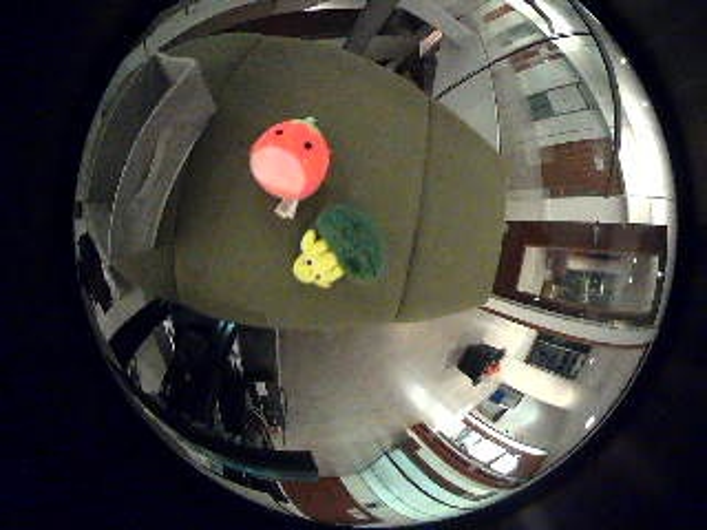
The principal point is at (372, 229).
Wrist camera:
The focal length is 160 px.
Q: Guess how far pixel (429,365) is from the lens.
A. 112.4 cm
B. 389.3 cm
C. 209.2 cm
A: A
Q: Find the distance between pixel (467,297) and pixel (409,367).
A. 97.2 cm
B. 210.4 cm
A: A
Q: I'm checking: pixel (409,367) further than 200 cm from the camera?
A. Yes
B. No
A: B
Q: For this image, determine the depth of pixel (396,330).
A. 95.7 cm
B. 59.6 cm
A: A
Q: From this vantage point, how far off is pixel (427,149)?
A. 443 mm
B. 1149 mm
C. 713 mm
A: A
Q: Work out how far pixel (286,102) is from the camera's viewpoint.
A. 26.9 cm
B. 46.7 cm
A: A
